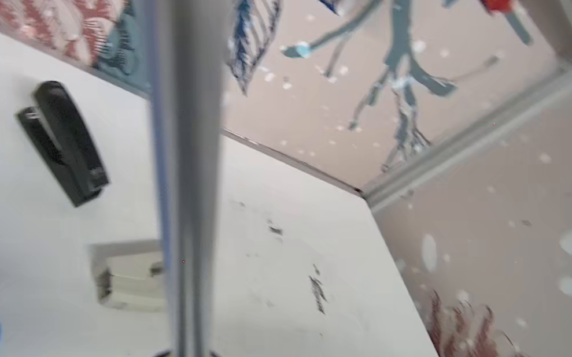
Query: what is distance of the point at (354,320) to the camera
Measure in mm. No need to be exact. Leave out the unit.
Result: 576
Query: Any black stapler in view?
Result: yes
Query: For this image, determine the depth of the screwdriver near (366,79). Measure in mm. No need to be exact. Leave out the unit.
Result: not in the image
